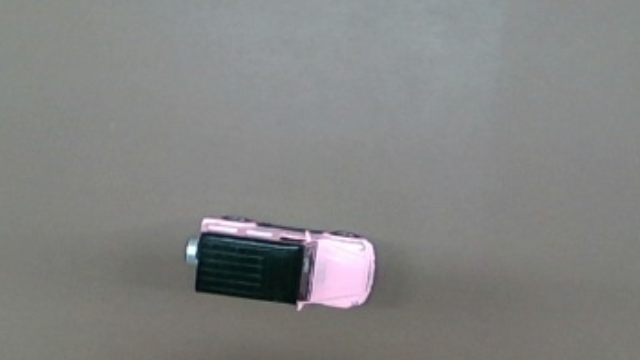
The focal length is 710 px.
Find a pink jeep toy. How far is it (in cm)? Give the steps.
Location: (242, 256)
Endpoints: (188, 251), (372, 277)
Span in pixels = √((372 - 188)² + (277 - 251)²) = 186 px
Actual span ≈ 12.8 cm
Depth = focal length · actual span / span in pixels = 710 · 12.8 / 186 = 48.9 cm
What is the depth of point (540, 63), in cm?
49.8
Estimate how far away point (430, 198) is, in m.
0.516
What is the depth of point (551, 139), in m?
0.506
